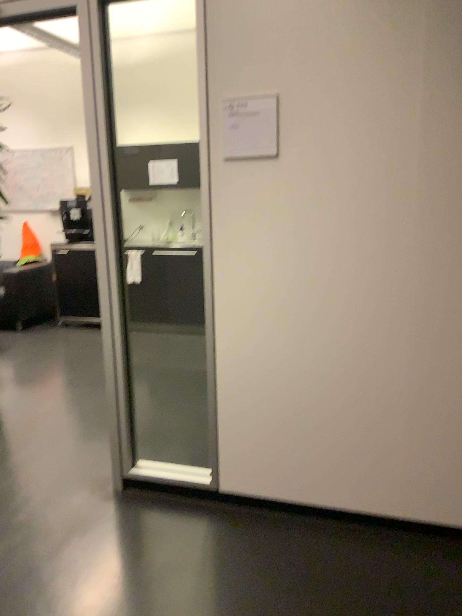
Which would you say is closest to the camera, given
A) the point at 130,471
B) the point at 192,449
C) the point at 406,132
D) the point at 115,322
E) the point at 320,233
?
the point at 406,132

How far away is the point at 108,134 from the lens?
2092 mm

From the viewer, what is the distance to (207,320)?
6.97 feet

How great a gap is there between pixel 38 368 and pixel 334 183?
312 cm

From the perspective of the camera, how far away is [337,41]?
1758mm

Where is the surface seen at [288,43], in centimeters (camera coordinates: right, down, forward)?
(21, -91, 180)

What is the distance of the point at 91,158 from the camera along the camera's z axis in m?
2.09

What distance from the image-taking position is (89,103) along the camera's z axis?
81.6 inches

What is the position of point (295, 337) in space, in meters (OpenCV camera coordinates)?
(0.26, 0.14, 2.02)

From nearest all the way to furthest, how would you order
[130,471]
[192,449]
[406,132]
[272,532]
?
[406,132] → [272,532] → [130,471] → [192,449]

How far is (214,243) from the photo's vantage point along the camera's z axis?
2.03 m

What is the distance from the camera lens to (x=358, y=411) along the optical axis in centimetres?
201

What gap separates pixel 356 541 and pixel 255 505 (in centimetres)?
45

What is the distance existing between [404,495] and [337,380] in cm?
53

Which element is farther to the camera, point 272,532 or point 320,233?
point 272,532

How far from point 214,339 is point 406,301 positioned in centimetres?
77

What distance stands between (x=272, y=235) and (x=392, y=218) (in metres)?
0.44

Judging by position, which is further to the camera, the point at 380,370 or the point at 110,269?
the point at 110,269

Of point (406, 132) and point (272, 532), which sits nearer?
point (406, 132)

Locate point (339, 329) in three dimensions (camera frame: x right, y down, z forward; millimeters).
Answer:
(419, 109, 1966)

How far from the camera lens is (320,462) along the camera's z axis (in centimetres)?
210

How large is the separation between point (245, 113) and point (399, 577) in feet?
5.83

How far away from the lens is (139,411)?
3.27 metres
